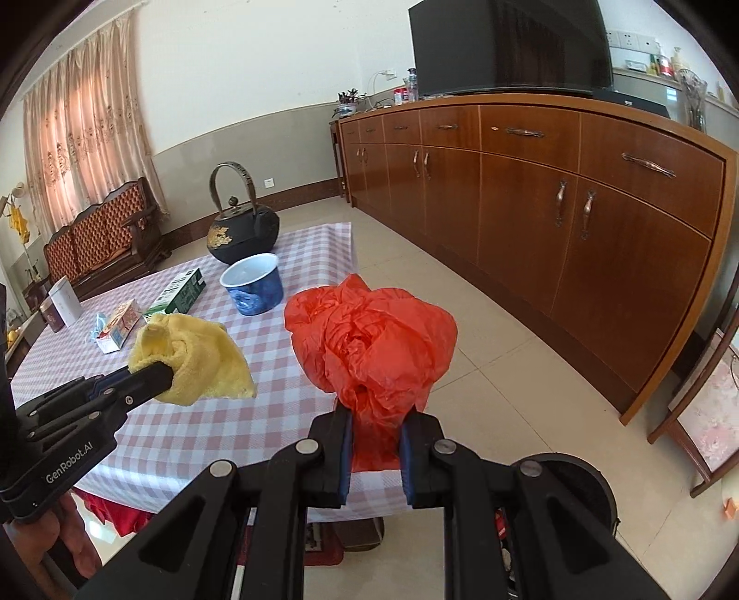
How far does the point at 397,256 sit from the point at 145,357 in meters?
1.363

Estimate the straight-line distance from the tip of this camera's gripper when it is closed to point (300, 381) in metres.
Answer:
0.135

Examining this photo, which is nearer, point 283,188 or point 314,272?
point 314,272

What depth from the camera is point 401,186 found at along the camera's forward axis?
136.9 cm

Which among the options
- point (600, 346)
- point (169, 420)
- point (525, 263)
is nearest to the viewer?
point (169, 420)

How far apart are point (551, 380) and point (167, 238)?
3049mm

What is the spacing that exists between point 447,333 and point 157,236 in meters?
2.775

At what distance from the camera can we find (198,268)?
0.417 metres

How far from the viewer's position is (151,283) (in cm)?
51.8

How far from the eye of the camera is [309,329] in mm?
116

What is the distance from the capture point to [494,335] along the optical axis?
0.896 meters

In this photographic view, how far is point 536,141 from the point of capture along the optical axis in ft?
1.849

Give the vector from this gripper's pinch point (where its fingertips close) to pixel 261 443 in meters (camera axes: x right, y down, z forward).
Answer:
(-0.089, 0.062, 0.067)

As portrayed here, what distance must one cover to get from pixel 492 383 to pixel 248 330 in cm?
67.3

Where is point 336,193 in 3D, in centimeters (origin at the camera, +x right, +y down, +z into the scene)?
(-37.0, -124.1, 260.8)

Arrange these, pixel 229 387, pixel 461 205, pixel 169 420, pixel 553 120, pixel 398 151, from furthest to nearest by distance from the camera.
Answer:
1. pixel 398 151
2. pixel 461 205
3. pixel 553 120
4. pixel 169 420
5. pixel 229 387

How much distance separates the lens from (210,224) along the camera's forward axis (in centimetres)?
226.7

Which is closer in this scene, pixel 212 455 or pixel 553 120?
pixel 212 455

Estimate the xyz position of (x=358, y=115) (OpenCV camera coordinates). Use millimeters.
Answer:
(-93, -1280, 1459)

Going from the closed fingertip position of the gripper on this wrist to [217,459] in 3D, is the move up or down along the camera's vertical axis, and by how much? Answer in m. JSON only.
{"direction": "down", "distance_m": 0.078}

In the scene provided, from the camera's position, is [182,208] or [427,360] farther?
[182,208]

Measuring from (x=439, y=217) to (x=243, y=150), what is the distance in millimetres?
1999

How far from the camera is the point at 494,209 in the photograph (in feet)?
2.761

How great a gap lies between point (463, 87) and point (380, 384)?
1.465 m

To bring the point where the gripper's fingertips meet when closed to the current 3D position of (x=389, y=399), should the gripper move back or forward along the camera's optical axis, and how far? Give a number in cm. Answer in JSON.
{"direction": "back", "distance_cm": 3.6}

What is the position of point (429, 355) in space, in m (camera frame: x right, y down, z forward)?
(0.020, 0.013, 0.100)

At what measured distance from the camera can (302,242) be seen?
51.5 centimetres
